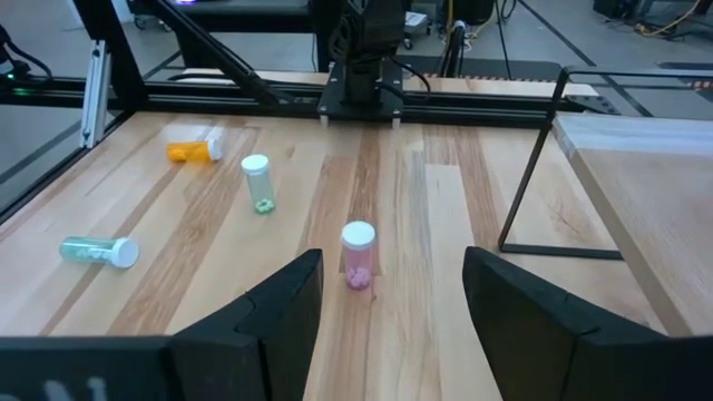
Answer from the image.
Suppose a depth-based mist overlay is applied to the picture. Which of the small orange bottle at (202, 150) or the pink medicine bottle at (358, 232) would be hidden less by the mist?

the pink medicine bottle

From the camera's view, which side of the small orange bottle at (202, 150), right or left, is farther from the gripper?

left

Which way should the camera pan to bring the small orange bottle at (202, 150) to the middle of the frame: left or right?

left

